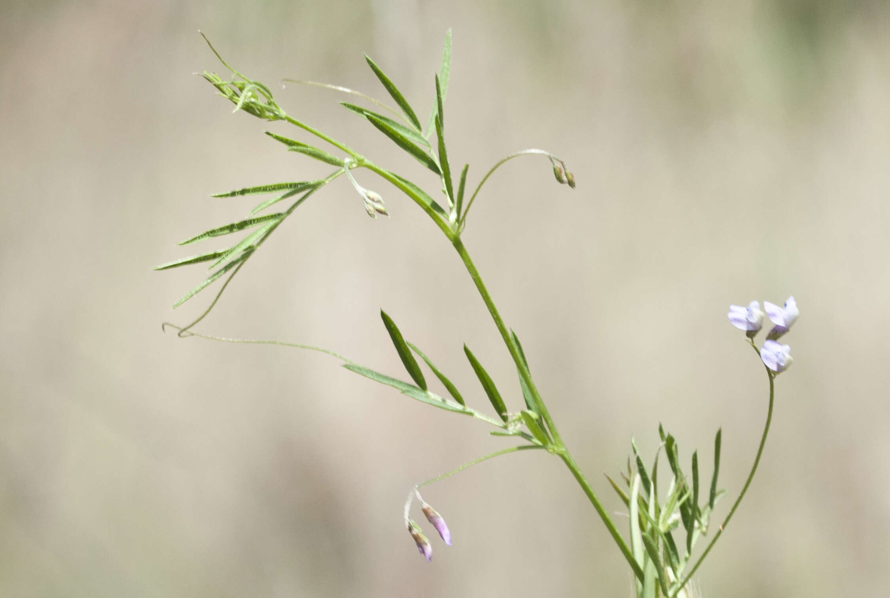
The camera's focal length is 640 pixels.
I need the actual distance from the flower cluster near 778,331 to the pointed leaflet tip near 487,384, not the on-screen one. 1.7 in.
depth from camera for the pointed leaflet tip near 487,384 4.0 in.
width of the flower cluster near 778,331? 0.4 in.
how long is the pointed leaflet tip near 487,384 0.5 in.
